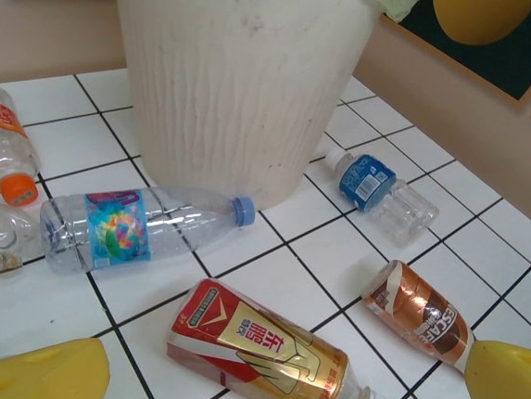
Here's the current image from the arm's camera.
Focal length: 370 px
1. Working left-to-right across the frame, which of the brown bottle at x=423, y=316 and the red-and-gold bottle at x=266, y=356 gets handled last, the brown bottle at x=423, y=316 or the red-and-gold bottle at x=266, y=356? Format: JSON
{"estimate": "the brown bottle"}
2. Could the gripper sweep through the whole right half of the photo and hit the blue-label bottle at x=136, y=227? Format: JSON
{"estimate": "no"}
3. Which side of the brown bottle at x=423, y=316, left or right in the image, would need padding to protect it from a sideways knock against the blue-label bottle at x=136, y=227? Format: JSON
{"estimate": "left"}
